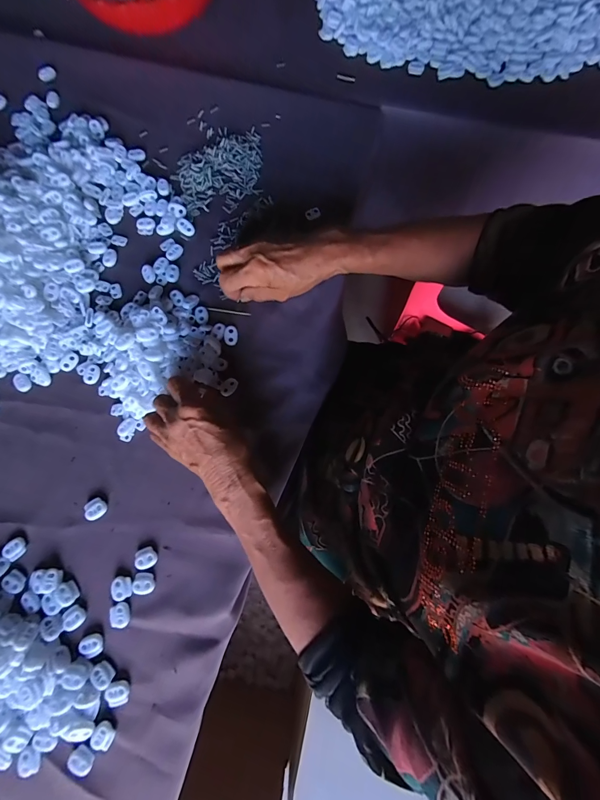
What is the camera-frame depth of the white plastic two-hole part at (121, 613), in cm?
33.7
